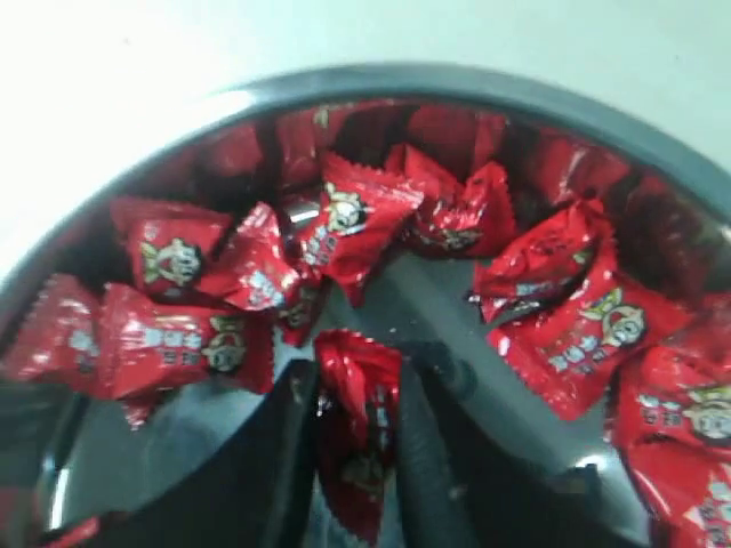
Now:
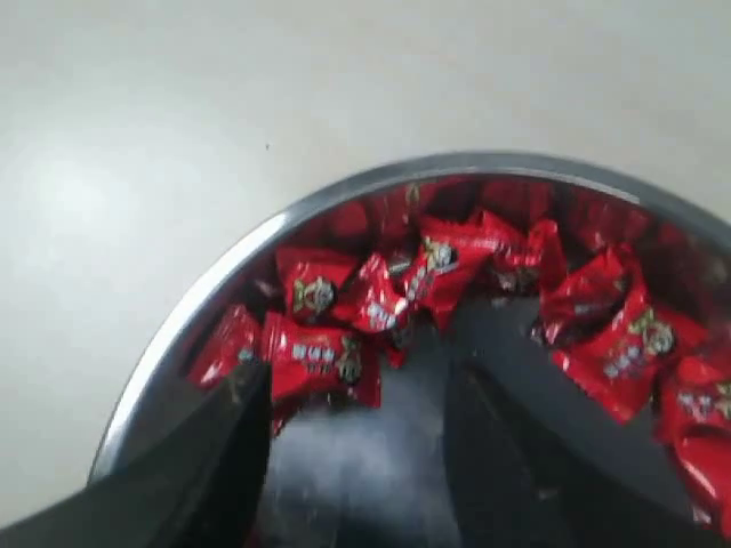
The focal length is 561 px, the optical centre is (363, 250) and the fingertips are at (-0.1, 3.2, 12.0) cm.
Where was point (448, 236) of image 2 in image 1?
[357, 185]
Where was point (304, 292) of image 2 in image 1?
[157, 259]
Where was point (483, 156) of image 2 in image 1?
[416, 72]
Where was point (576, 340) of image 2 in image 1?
[518, 322]
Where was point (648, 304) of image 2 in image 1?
[615, 282]
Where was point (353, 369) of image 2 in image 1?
[229, 356]
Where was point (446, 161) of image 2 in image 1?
[366, 76]
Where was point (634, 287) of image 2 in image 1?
[599, 259]
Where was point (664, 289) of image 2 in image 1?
[638, 256]
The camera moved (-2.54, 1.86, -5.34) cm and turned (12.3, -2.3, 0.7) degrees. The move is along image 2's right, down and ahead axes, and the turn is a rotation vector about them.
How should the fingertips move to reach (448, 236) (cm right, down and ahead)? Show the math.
In image 1: (357, 185)
Lens distortion: small
Corrected for the turn = (357, 185) rotated by (-12.3, 2.3, -0.7) degrees = (380, 306)
Parallax in y = 306 − 236 = 70 px
Pixels from centre = 306 − 250 = 56 px
Depth = (focal length × move down − pixels from centre × move ahead) ÷ parallax = (561 × 1.86 − 56 × (-5.34)) ÷ 70 = (1043.46 − (-299.04)) ÷ 70 = 1342.5 ÷ 70 = 19.2 cm
Right of the camera = (x − centre x) × depth ÷ focal length = (448 − 363) × 19.2 ÷ 561 = 2.9 cm
Down from the camera = (y − centre y) × depth ÷ focal length = (236 − 250) × 19.2 ÷ 561 = -0.5 cm
Offset = (right, down, depth) − fingertips = (2.9, -0.5, 19.2) − (-0.1, 3.2, 12.0) = (3.0, -3.7, 7.2) cm
Between the fingers? no
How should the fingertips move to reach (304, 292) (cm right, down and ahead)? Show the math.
In image 1: (157, 259)
Lens distortion: small
Corrected for the turn = (157, 259) rotated by (-12.3, 2.3, -0.7) degrees = (178, 383)
Parallax in x = 178 − 304 = -126 px
Pixels from centre = 178 − 363 = -185 px
Depth = (focal length × move right − pixels from centre × move ahead) ÷ parallax = (561 × (-2.54) − (-185) × (-5.34)) ÷ (-126) = (-1424.94 − 987.9) ÷ (-126) = -2412.84 ÷ (-126) = 19.1 cm
Right of the camera = (x − centre x) × depth ÷ focal length = (304 − 363) × 19.1 ÷ 561 = -2.0 cm
Down from the camera = (y − centre y) × depth ÷ focal length = (292 − 250) × 19.1 ÷ 561 = 1.4 cm
Offset = (right, down, depth) − fingertips = (-2.0, 1.4, 19.1) − (-0.1, 3.2, 12.0) = (-1.9, -1.8, 7.1) cm
Between the fingers? no
